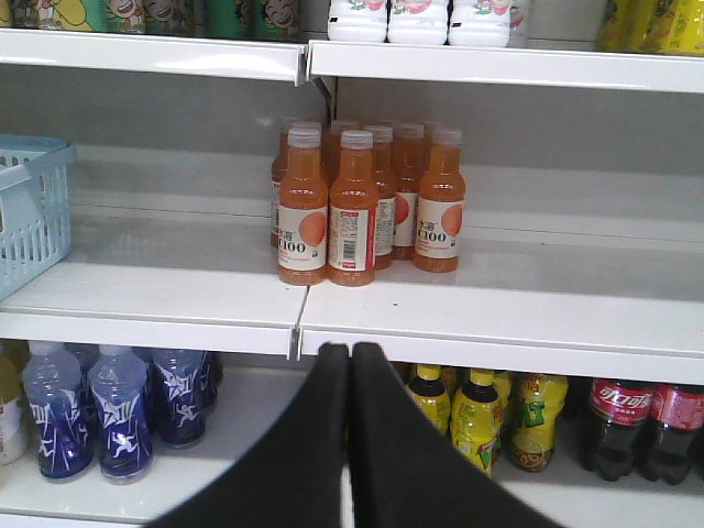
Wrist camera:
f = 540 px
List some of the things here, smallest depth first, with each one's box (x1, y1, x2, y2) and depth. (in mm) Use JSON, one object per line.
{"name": "white bottle pack", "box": [449, 0, 512, 47], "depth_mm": 561}
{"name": "white bottle pack", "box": [388, 0, 448, 45], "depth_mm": 566}
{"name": "white bottle pack", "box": [328, 0, 387, 42], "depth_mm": 568}
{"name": "light blue plastic basket", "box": [0, 134, 76, 300], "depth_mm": 658}
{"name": "orange sauce bottle", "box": [278, 125, 328, 285], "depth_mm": 671}
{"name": "orange sauce bottle", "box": [328, 130, 380, 286], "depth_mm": 674}
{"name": "yellow bottle", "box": [450, 369, 502, 476], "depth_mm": 703}
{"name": "orange sauce bottle", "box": [364, 125, 396, 270], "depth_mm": 712}
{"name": "yellow bottle", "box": [408, 364, 450, 435], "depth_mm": 714}
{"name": "blue bottle", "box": [22, 341, 92, 481], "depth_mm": 720}
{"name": "blue bottle", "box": [89, 344, 152, 484], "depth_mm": 723}
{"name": "orange sauce bottle", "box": [414, 128, 465, 273], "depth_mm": 734}
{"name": "cola bottle", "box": [582, 378, 653, 481], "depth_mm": 765}
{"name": "cola bottle", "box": [637, 383, 704, 485], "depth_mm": 768}
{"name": "orange sauce bottle", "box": [392, 123, 425, 260], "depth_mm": 771}
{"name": "yellow bottle", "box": [510, 374, 569, 472], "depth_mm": 773}
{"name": "blue bottle", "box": [153, 349, 206, 448], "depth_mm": 826}

